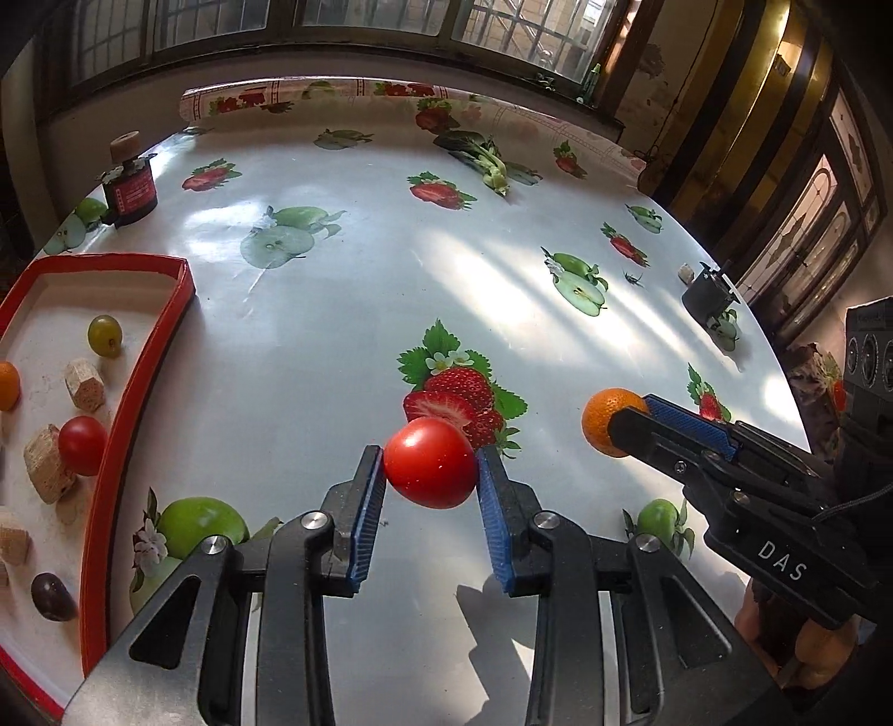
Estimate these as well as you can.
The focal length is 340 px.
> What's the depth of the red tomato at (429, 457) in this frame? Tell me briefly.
Roughly 109 millimeters.
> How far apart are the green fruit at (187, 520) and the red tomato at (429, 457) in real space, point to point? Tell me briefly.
The distance is about 124 millimeters.
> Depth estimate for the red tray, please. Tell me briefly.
I'd say 129 millimeters.
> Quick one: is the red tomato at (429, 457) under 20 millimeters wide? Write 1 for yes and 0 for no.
0
